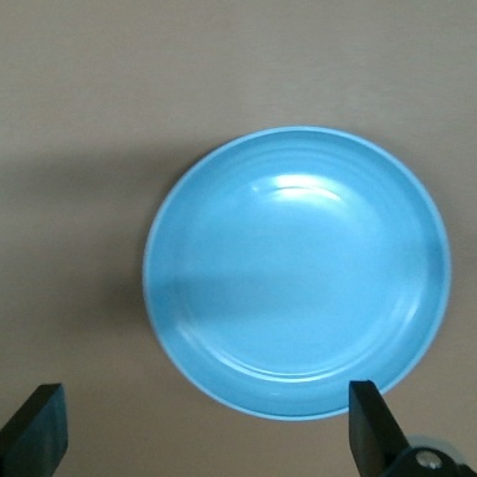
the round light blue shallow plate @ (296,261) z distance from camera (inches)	13
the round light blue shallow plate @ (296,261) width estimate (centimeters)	20
